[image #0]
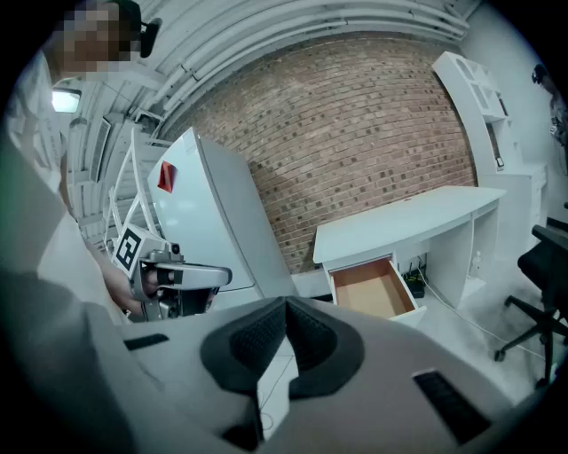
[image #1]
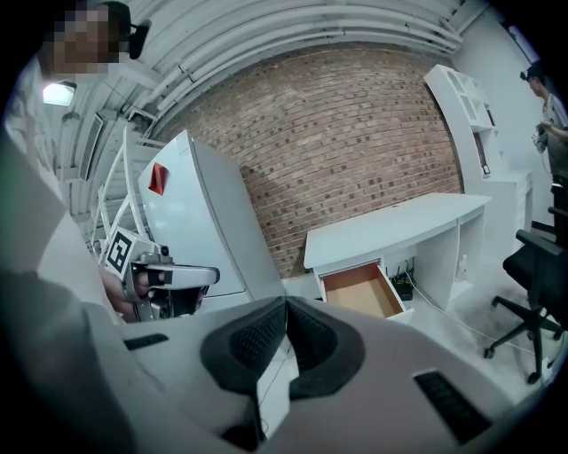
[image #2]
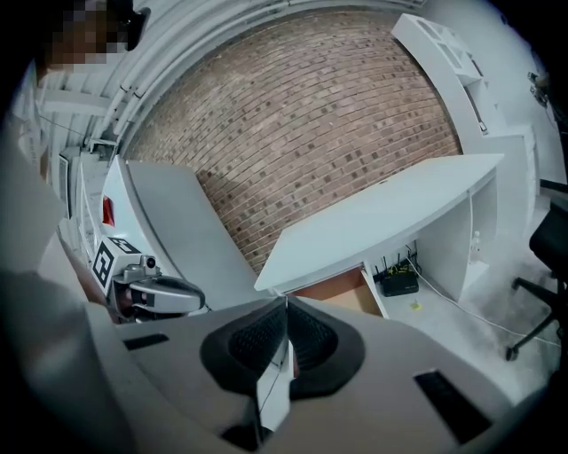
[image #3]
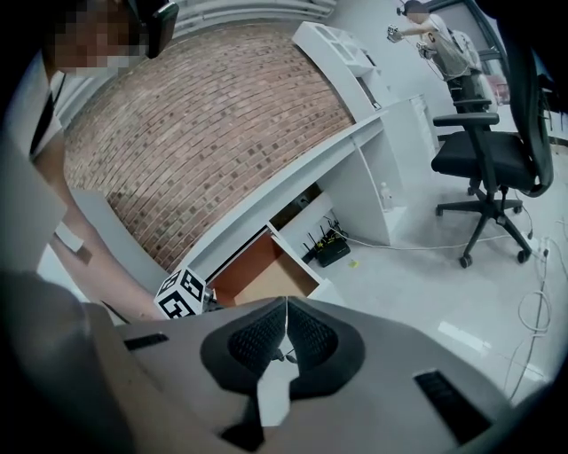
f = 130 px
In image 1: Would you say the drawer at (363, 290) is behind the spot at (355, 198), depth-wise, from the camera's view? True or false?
False
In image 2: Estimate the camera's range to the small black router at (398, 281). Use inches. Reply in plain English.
The small black router at (398, 281) has a depth from the camera of 30.8 inches.
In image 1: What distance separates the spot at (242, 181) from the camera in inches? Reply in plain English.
Looking through the camera, the spot at (242, 181) is about 40.2 inches away.
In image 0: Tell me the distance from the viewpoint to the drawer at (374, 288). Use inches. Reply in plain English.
The camera's distance to the drawer at (374, 288) comes out to 21.6 inches.
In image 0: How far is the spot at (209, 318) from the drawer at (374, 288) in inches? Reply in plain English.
The segment joining the spot at (209, 318) and the drawer at (374, 288) has a length of 28.2 inches.
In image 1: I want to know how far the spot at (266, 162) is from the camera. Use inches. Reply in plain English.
The distance between the lens and the spot at (266, 162) is 41.4 inches.
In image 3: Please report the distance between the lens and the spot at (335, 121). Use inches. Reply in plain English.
The spot at (335, 121) is at a depth of 42.8 inches.
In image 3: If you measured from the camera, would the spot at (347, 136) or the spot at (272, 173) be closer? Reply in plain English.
Of the spot at (347, 136) and the spot at (272, 173), the one in front from the camera's view is the spot at (347, 136).
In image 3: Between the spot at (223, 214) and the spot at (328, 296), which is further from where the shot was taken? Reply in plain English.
In terms of distance to the camera, between the spot at (328, 296) and the spot at (223, 214) the larger belongs to the spot at (223, 214).
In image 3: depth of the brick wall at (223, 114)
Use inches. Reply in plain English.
The depth of the brick wall at (223, 114) is 28.8 inches.
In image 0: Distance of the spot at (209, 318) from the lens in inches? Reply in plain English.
The distance from the camera to the spot at (209, 318) is 2.4 inches.
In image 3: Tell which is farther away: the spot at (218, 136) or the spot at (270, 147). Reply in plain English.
Of the spot at (218, 136) and the spot at (270, 147), the one sitting further away is the spot at (270, 147).
